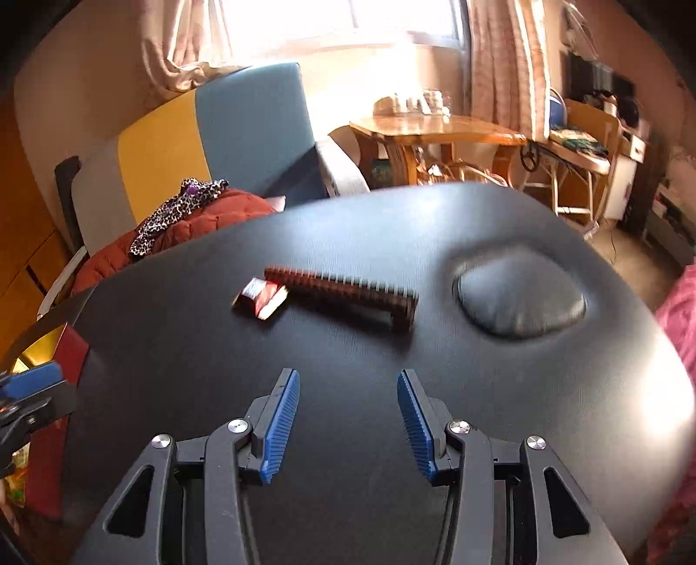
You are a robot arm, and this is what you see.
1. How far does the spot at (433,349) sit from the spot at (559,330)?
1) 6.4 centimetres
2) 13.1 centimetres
2
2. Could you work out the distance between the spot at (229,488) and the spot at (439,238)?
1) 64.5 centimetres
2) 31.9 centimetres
2
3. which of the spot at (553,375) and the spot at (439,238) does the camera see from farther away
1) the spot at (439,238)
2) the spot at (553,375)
1
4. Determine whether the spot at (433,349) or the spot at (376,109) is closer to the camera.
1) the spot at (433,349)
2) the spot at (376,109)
1
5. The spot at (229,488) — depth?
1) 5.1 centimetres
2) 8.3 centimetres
1
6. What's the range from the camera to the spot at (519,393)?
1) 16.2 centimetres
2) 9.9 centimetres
1
